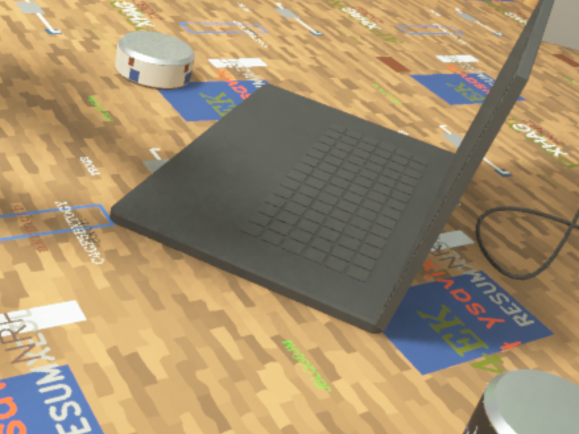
Q: Estimate the distance between the camera and the laptop at (322,193). In mm, please. Tell me briefly.
A: Around 752 mm.
Q: Estimate the camera's range to the spot at (40,1). In mm, please. Tell me briefly.
A: Around 1015 mm.
Q: Between the laptop at (322,193) and the spot at (500,347), how far is it? In mm, please. Tell me briefly.
A: approx 215 mm
Q: What depth would a depth sensor at the camera report for the spot at (447,99)? In mm, please. Tell me briefly.
A: Looks like 1067 mm.
Q: Distance between the spot at (550,1) and the spot at (447,99) please
In mm, please. Tell me briefly.
A: Roughly 394 mm in a straight line.
Q: the depth at the spot at (131,182)? In mm, please. Tell me briefly.
A: About 713 mm from the camera.
Q: How far does the spot at (40,1) sit from the spot at (131,182)? In mm, please. Tell me briefly.
A: approx 422 mm
